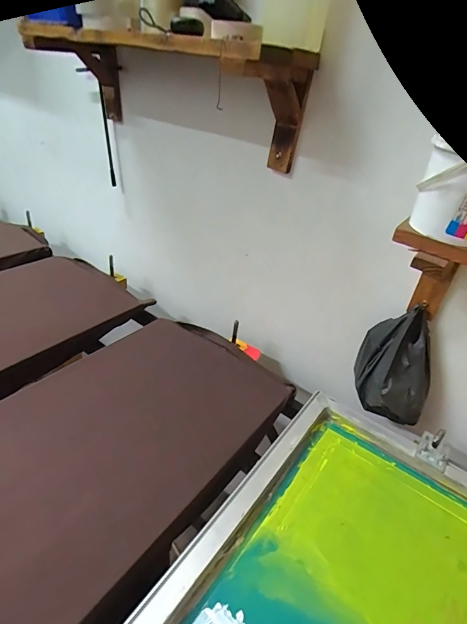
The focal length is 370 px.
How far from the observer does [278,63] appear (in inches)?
23.48

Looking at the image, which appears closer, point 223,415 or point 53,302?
point 223,415

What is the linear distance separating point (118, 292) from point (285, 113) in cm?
76.9

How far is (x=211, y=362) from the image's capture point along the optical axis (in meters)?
0.872

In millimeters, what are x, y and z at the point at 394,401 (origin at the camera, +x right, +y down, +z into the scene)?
(315, 174, 714)

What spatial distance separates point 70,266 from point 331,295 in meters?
0.816

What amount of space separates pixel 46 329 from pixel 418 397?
1.116 meters

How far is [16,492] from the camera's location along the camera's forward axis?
549mm

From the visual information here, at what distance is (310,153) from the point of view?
77.0 centimetres

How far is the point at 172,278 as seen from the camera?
1606 mm

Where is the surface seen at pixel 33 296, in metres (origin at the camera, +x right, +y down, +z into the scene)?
(-0.624, -0.048, 1.145)

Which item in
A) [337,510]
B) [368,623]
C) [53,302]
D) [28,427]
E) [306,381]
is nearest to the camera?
[368,623]

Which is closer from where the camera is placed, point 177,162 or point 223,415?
point 223,415

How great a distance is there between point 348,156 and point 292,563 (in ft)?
2.399

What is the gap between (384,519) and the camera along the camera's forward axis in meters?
0.586

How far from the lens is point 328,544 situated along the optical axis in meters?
0.542

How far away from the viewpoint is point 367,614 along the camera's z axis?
1.554ft

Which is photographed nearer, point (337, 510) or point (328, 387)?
point (337, 510)

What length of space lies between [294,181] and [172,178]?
23.72 inches

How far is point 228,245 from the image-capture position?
149.4 cm

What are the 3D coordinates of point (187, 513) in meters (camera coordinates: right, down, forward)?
(-0.072, 0.315, 0.573)

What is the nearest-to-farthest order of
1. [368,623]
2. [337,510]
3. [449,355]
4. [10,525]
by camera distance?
[368,623] < [10,525] < [337,510] < [449,355]

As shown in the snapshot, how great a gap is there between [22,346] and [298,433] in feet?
3.243
